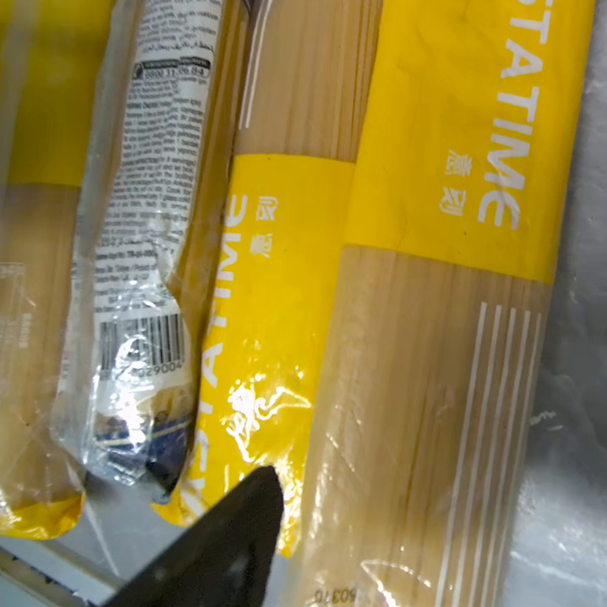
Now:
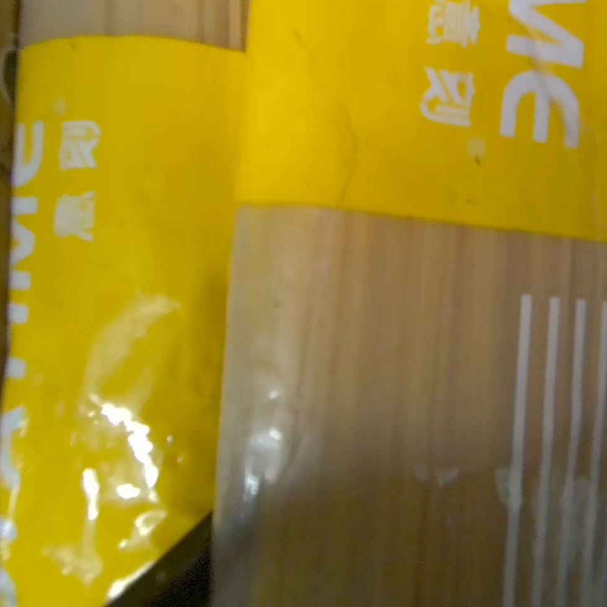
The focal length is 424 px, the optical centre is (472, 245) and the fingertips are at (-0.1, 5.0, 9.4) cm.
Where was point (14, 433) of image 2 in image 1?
[216, 357]
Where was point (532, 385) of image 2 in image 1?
[483, 348]
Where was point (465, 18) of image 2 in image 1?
[464, 163]
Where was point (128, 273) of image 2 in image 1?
[285, 276]
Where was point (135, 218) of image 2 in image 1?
[292, 248]
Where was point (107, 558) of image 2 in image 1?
[258, 426]
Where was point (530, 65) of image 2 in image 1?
[495, 187]
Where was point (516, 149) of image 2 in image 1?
[485, 229]
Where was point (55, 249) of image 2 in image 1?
[249, 261]
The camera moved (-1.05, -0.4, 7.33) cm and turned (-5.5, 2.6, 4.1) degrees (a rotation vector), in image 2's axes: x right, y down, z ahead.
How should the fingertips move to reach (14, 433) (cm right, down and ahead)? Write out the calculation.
Match in image 1: (216, 357)
Lens distortion: small
Corrected for the turn = (216, 357) rotated by (5.5, -2.6, -4.1) degrees = (203, 336)
Shift in x = 203 − 14 = 189 px
Pixels from centre = 203 − 472 = -269 px
Depth = (focal length × move right − pixels from centre × move ahead) ÷ shift = (424 × (-1.05) − (-269) × 7.33) ÷ 189 = (-445.2 − (-1971.77)) ÷ 189 = 1526.57 ÷ 189 = 8.1 cm
Right of the camera ≈ -8.9 cm
Down from the camera ≈ 3.4 cm
Offset = (right, down, depth) − fingertips = (-8.9, 3.4, 8.1) − (-0.1, 5.0, 9.4) = (-8.8, -1.6, -1.3) cm
Between the fingers? no
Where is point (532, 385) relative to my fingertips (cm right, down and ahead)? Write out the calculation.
Match in image 1: (483, 348)
Lens distortion: small
Corrected for the turn = (483, 348) rotated by (5.5, -2.6, -4.1) degrees = (469, 305)
Shift in y = 305 − 385 = -80 px
Pixels from centre = 305 − 245 = 60 px
Depth = (focal length × move down − pixels from centre × move ahead) ÷ shift = (424 × (-0.4) − 60 × 7.33) ÷ (-80) = (-169.6 − 439.8) ÷ (-80) = -609.4 ÷ (-80) = 7.6 cm
Right of the camera = (x − centre x) × depth ÷ focal length = (532 − 472) × 7.6 ÷ 424 = 1.1 cm
Down from the camera = (y − centre y) × depth ÷ focal length = (385 − 245) × 7.6 ÷ 424 = 2.5 cm
Offset = (right, down, depth) − fingertips = (1.1, 2.5, 7.6) − (-0.1, 5.0, 9.4) = (1.2, -2.5, -1.8) cm
Between the fingers? no
